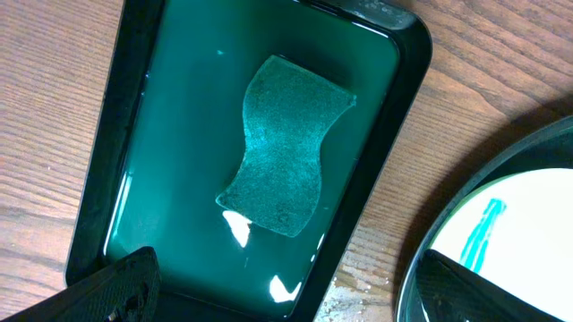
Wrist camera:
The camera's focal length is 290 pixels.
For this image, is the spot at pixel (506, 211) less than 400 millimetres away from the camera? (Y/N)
Y
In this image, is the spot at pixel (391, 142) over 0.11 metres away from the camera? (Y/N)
Y
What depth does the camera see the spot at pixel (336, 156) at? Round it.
It's roughly 23 centimetres from the lens.
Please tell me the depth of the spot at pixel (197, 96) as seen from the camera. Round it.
Close to 22 centimetres.
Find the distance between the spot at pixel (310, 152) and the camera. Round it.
Roughly 21 centimetres from the viewpoint.
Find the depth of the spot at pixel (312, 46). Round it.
21 centimetres.
